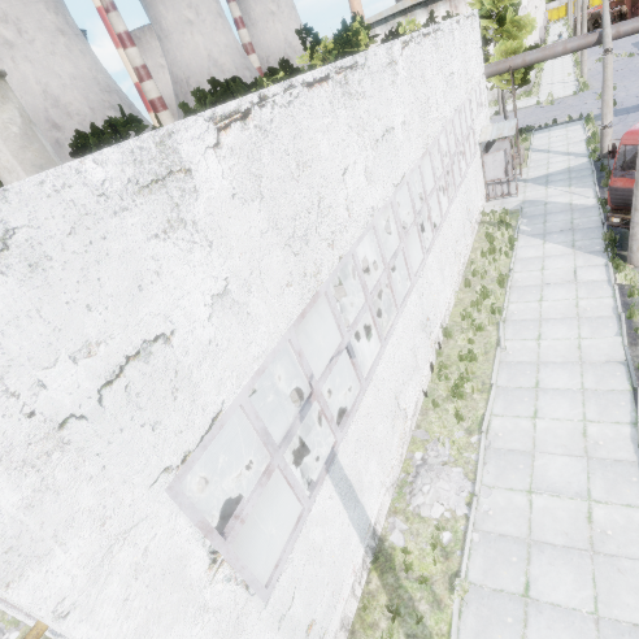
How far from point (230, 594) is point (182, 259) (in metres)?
3.82

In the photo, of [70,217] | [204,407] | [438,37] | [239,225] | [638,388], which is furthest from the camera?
[438,37]

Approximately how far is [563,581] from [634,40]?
198 feet

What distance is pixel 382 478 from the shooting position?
8544 millimetres

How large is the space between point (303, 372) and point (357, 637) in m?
4.81

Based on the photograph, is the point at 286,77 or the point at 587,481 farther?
the point at 286,77

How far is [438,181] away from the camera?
43.7ft

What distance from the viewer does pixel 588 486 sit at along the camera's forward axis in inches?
299

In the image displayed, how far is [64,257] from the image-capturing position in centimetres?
345

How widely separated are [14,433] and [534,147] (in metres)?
30.0

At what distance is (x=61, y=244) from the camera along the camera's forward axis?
11.3 ft

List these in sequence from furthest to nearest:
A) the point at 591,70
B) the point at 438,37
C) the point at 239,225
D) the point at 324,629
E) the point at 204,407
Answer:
1. the point at 591,70
2. the point at 438,37
3. the point at 324,629
4. the point at 239,225
5. the point at 204,407

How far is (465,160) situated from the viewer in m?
17.3

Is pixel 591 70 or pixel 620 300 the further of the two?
pixel 591 70

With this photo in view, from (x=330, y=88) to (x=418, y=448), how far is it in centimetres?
781

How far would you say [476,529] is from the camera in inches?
304

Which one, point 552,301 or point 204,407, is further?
point 552,301

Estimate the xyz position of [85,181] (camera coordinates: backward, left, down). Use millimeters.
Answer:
(-3628, 1921, -1134)

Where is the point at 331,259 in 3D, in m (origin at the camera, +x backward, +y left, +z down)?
(-7.10, -0.23, -1.01)

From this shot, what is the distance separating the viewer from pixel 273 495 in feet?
32.8

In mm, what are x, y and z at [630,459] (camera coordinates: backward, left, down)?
(-7738, -6184, 2773)

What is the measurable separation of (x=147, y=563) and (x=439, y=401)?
8422mm

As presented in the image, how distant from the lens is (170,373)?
422cm
